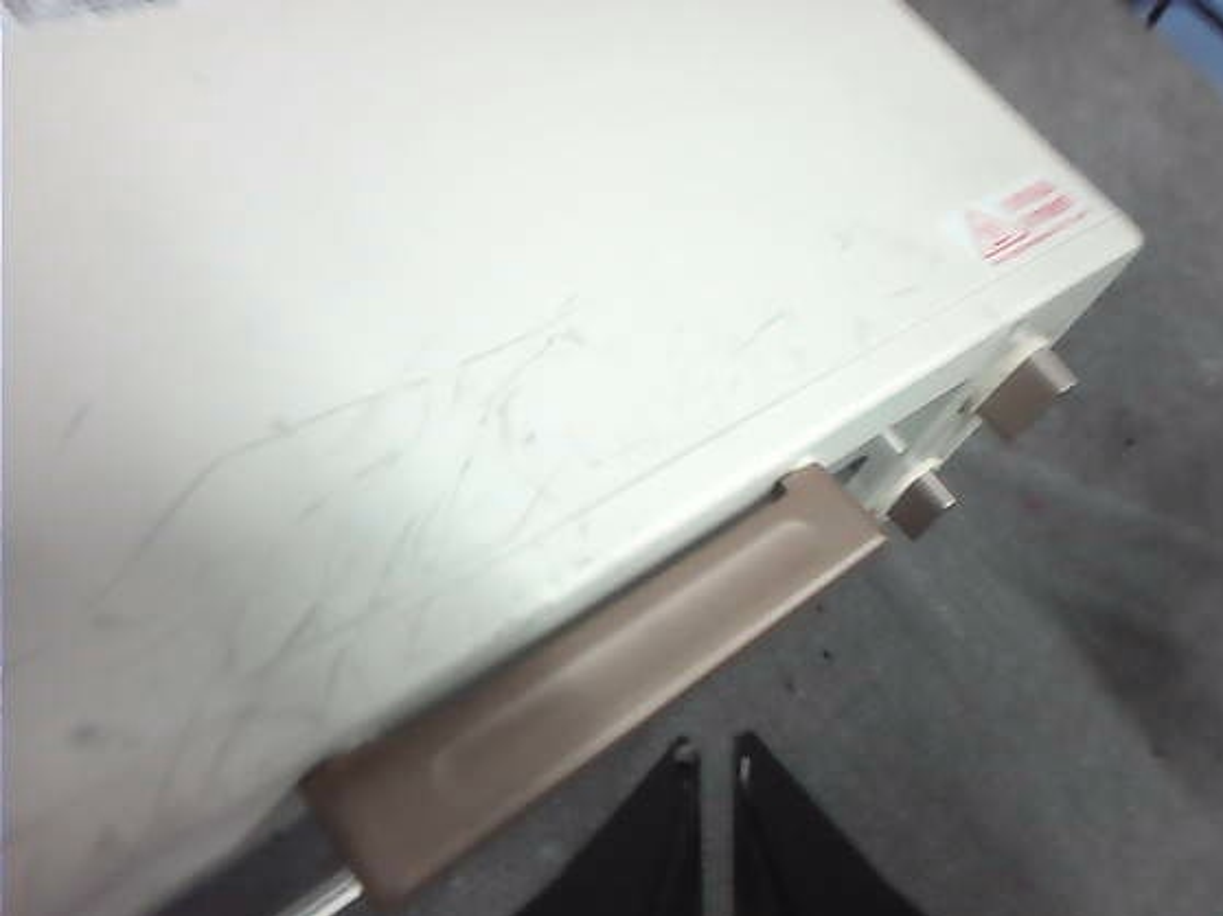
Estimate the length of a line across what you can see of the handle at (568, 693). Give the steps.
True size ≈ 13.4 cm
Edge pixels: (340, 845), (855, 503)
Size in the image = √((855 - 340)² + (845 - 503)²) = 618 px
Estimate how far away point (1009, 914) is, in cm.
41.0
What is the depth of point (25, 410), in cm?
18.3
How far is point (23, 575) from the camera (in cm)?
16.9
